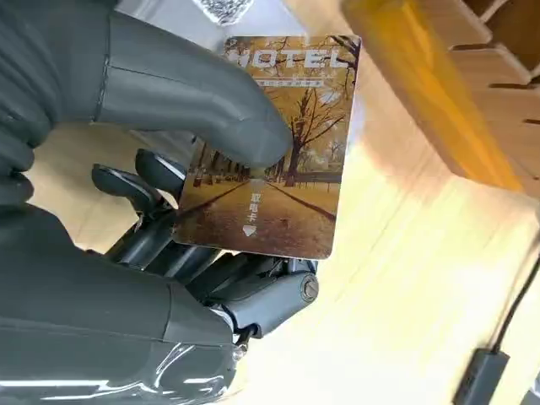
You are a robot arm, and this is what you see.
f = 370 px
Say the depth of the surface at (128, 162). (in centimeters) The surface at (128, 162) sits about 20 centimeters away.
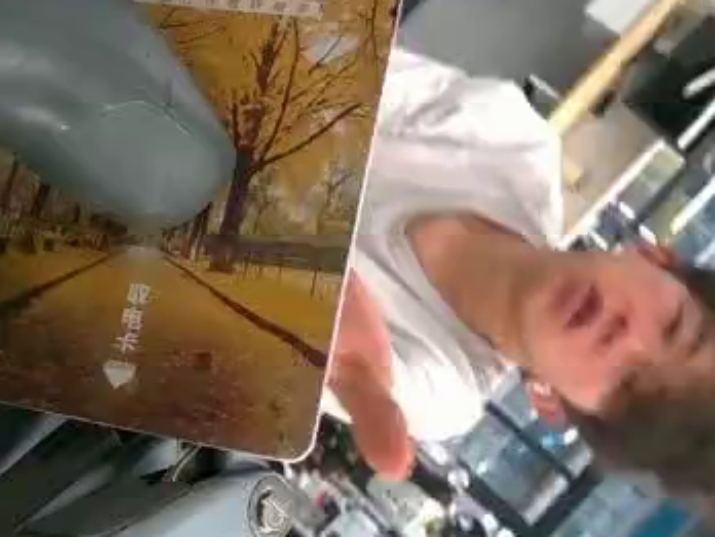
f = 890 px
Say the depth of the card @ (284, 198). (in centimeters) The card @ (284, 198) sits about 12 centimeters away.
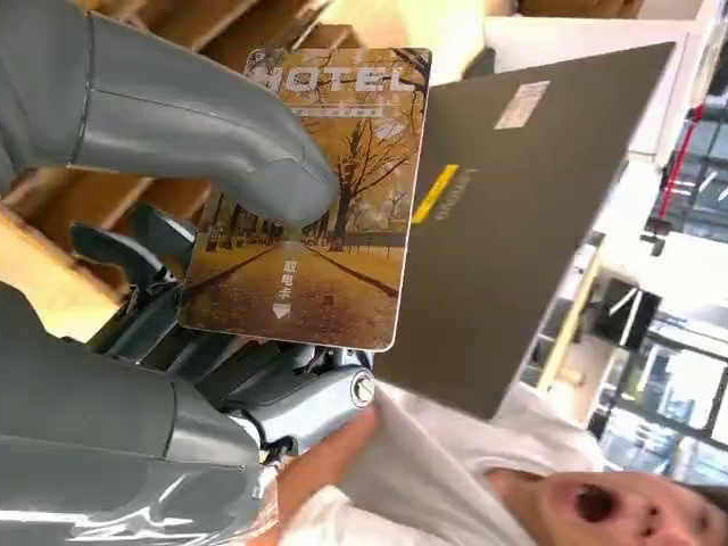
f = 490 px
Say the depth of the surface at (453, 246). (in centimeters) The surface at (453, 246) sits about 39 centimeters away.
